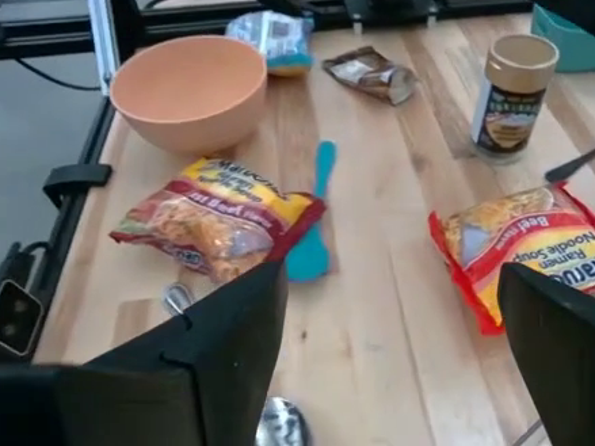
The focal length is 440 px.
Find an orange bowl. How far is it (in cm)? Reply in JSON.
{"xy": [189, 86], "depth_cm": 47.3}
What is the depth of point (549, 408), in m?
0.083
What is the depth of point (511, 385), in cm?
30.2
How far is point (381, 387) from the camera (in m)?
0.302
